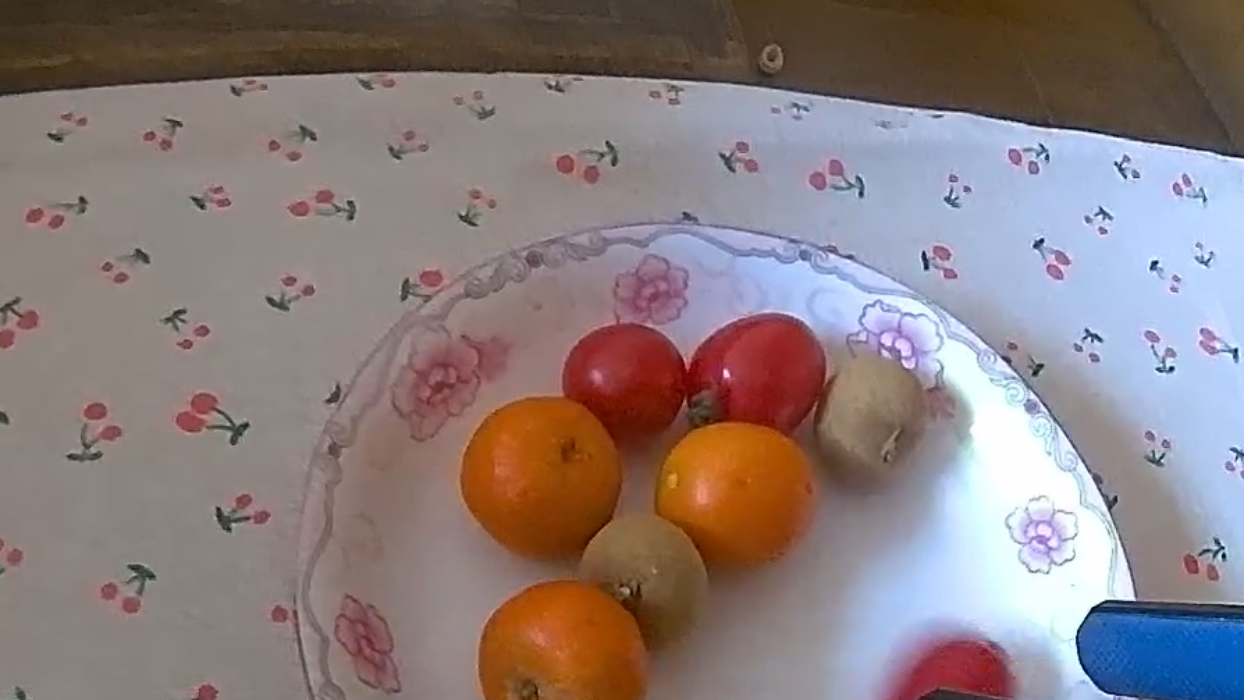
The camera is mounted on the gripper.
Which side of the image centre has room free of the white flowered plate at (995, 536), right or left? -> left
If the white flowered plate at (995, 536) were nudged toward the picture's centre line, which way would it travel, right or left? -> left
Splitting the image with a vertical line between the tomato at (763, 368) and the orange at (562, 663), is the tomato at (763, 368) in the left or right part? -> right
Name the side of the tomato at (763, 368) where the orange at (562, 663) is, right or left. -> left
